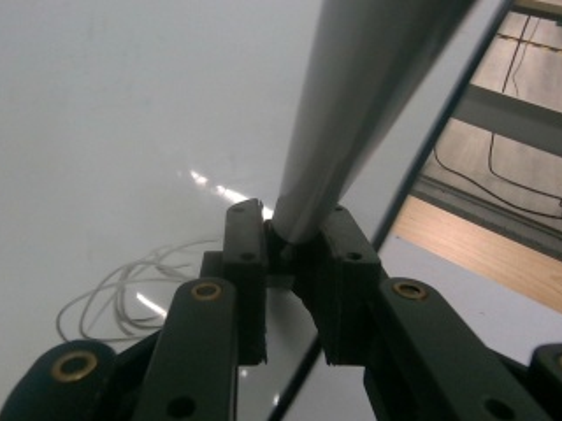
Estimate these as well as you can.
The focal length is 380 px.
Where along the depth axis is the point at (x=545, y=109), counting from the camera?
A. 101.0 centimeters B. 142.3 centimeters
B
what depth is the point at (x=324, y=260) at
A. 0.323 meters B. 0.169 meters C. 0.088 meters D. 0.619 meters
C
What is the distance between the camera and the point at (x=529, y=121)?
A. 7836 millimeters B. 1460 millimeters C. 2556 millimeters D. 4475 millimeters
B
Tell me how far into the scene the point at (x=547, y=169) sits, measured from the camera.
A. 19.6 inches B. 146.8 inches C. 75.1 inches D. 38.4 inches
C
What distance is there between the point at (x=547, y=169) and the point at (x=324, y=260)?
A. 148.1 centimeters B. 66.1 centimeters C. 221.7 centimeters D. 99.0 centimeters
C
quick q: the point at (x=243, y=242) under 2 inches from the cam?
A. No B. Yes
A
